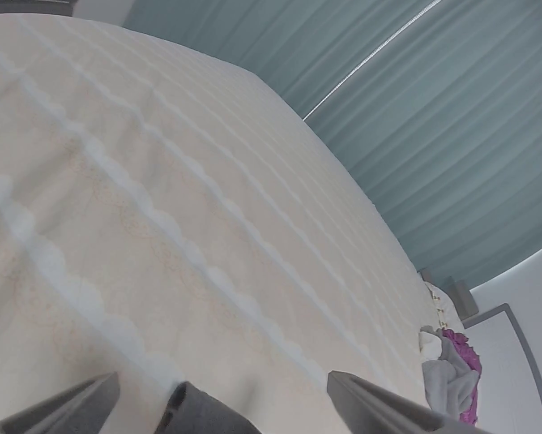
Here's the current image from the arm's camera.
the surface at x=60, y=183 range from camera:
0.109 metres
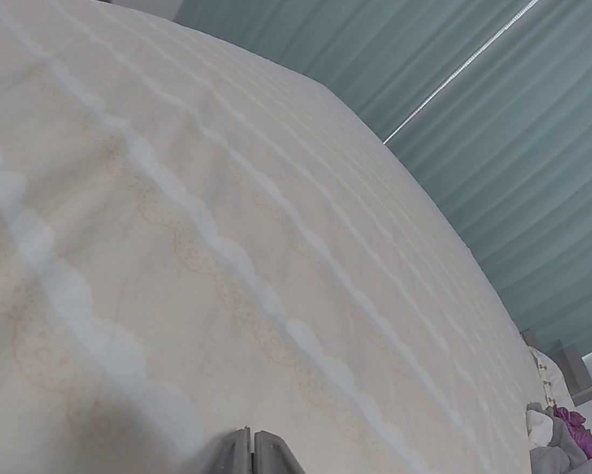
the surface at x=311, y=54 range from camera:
1.505 metres
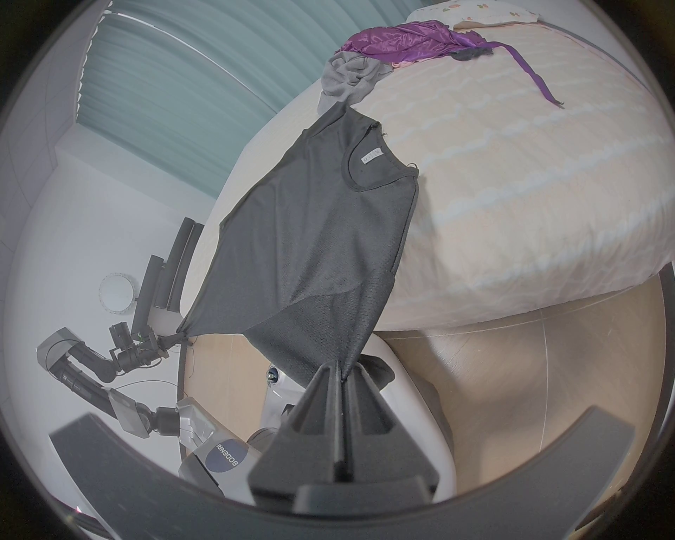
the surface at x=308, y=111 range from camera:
0.548 metres
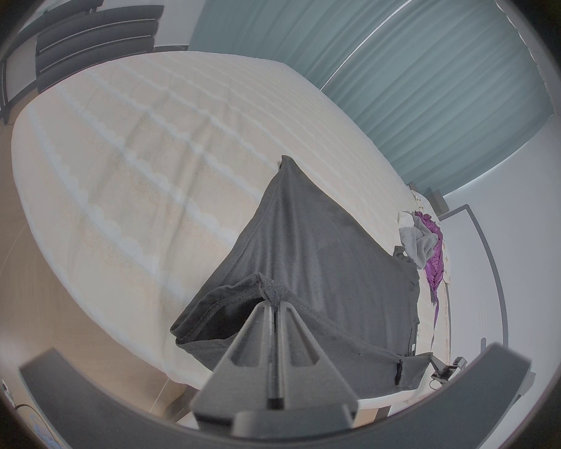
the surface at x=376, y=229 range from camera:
0.408 metres
